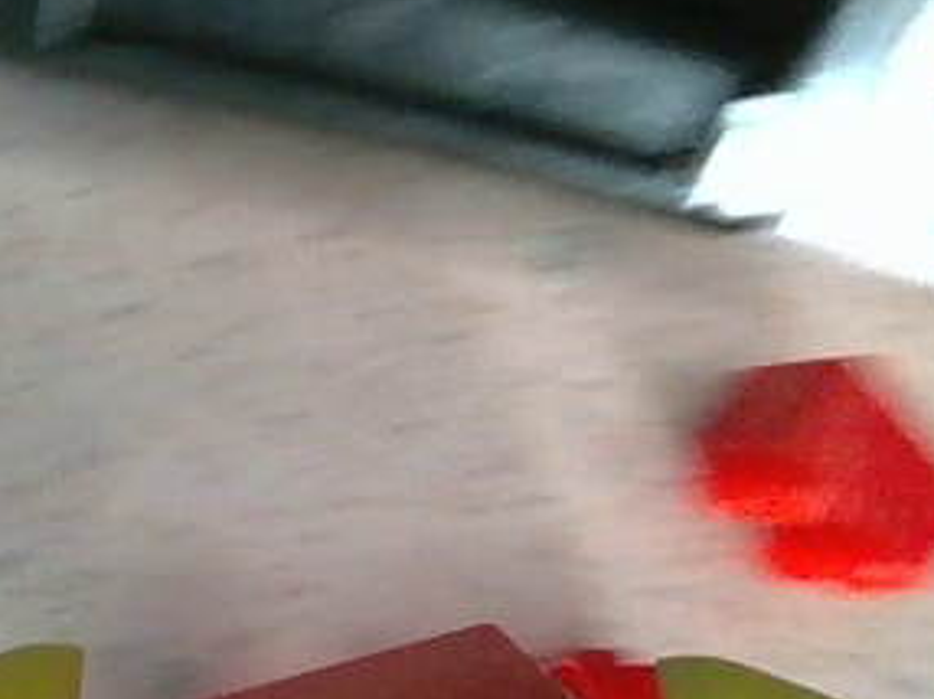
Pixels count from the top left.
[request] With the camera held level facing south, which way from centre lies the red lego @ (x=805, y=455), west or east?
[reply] West
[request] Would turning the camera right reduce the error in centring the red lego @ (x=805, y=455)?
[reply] Yes
